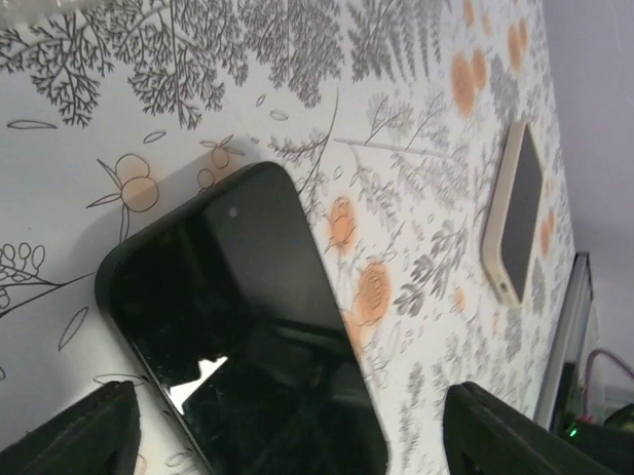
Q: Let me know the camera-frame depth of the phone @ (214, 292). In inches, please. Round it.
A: 5 in
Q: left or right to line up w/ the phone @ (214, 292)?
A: left
